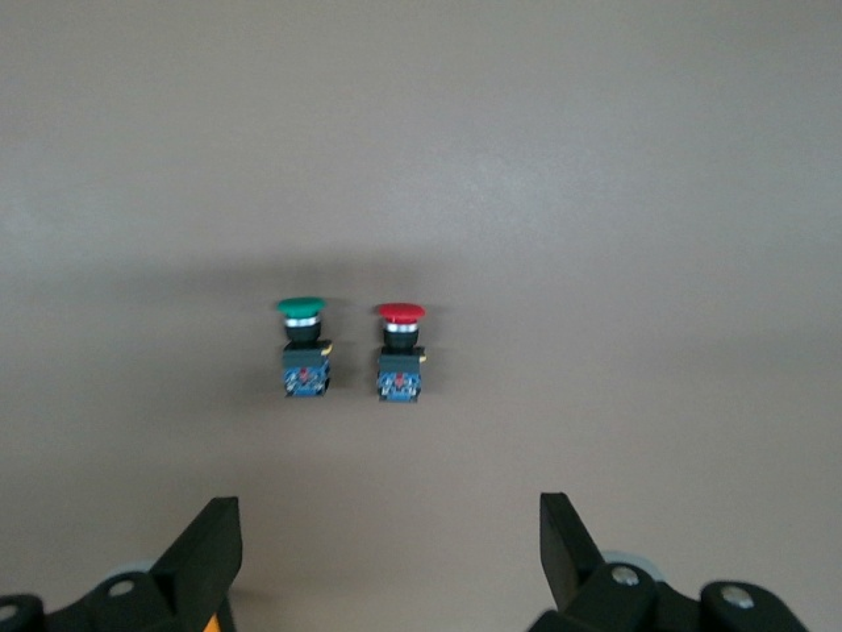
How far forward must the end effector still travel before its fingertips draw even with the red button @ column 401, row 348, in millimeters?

Approx. 259 millimeters.

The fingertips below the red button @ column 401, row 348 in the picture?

Yes.

